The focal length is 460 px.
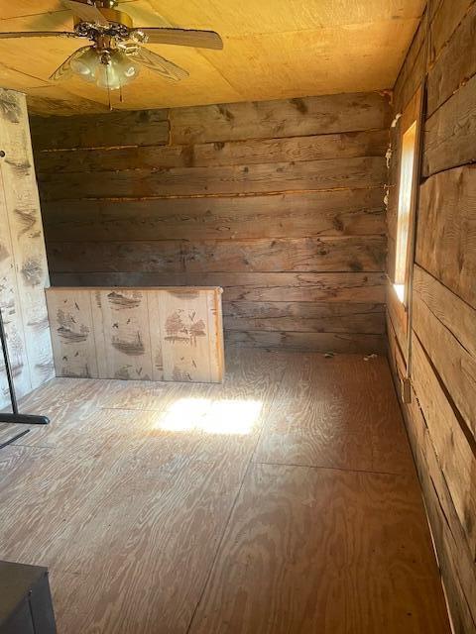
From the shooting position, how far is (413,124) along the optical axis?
2357 mm

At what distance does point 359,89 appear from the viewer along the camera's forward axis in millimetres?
3570

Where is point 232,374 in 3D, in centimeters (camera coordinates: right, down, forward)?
(-4, 46, 369)

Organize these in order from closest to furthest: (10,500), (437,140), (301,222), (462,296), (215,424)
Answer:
(462,296) < (437,140) < (10,500) < (215,424) < (301,222)

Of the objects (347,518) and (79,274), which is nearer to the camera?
(347,518)

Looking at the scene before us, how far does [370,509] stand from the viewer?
6.54 feet

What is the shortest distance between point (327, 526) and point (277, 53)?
248cm

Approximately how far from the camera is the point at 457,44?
1.45m

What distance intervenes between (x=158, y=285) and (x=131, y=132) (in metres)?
1.40

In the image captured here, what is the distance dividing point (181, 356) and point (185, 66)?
1973 millimetres

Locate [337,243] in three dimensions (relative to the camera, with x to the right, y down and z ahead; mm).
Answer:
(855, -634, 3957)

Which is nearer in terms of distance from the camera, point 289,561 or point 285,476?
point 289,561

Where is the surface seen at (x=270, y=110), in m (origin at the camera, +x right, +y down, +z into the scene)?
(0.27, -1.72, 3.84)

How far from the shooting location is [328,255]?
13.1ft

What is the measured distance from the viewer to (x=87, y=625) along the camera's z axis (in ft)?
4.89

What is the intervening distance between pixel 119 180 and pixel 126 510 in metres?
3.13

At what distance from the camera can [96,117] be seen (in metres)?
4.19

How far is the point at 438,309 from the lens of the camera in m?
1.60

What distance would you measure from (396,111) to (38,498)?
3.36 metres

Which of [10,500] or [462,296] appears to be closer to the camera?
[462,296]

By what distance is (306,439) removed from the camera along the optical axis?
2.62 metres

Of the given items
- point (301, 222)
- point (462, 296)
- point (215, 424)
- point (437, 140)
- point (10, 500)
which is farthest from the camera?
point (301, 222)

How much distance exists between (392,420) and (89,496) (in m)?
1.76
